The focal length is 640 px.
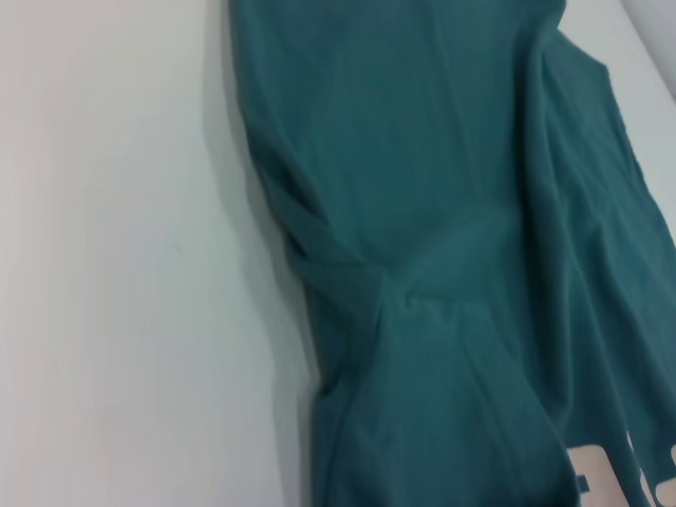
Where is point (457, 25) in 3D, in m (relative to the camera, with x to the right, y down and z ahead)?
(0.090, -0.165, 0.461)

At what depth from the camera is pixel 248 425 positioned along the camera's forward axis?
0.639 feet

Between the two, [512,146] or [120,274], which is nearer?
[120,274]

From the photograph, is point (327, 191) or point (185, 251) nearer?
point (185, 251)

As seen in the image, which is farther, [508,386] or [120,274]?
[508,386]

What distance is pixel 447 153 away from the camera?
359 mm

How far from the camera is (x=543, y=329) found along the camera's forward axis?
1.051 feet

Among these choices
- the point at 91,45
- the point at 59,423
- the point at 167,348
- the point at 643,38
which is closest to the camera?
the point at 59,423

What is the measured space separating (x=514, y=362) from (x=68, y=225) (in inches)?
7.57

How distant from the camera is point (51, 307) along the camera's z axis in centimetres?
17.1

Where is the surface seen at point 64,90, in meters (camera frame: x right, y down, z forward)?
(-0.085, -0.054, 0.209)

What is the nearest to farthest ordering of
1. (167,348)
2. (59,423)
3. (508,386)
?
(59,423) → (167,348) → (508,386)

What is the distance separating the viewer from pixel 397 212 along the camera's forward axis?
0.959 feet

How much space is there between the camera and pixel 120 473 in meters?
0.16

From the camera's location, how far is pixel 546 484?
0.829ft

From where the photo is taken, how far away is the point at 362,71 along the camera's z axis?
335 mm

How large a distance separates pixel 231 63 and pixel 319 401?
5.89 inches

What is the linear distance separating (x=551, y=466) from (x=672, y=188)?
0.51m

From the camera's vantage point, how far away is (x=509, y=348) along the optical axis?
0.983 feet

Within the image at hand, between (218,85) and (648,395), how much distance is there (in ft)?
0.95

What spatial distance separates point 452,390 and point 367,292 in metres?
0.06

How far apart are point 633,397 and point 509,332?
102 millimetres

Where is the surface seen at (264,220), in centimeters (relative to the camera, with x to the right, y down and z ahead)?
(-2.5, -1.4, 24.1)
